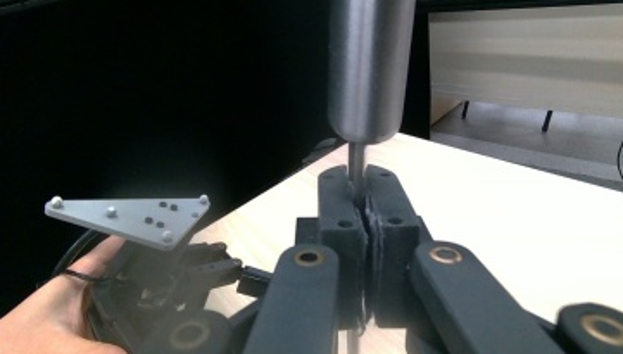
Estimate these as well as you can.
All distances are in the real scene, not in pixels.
Tell me how far it is between pixel x=7, y=265 and pixel x=475, y=121.
Answer:
1930 mm.
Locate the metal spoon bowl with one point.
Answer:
Not in frame.
shaft visible? Yes or no?
Answer:
Yes.
If you measured from the camera, would the thick handle or pixel x=537, y=106 be closer?
Answer:
The thick handle.
